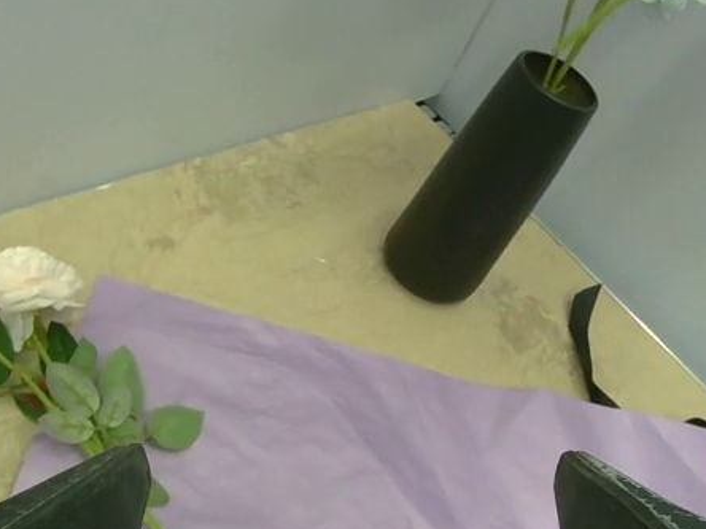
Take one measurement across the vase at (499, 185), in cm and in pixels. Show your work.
Physical size ≈ 8.2 cm
Edge pixels: (449, 149), (532, 208)
Apparent size = √((532 - 449)² + (208 - 149)²) = 102 px
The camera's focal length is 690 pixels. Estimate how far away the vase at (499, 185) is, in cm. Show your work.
Distance from the camera = focal length × physical size / apparent size = 690 × 8.2 / 102 = 55.5 cm
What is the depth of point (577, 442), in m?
0.586
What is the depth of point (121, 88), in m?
0.493
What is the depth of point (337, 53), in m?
0.651
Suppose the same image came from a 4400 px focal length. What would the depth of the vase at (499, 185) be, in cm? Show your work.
Distance from the camera = focal length × physical size / apparent size = 4400 × 8.2 / 102 = 353.7 cm
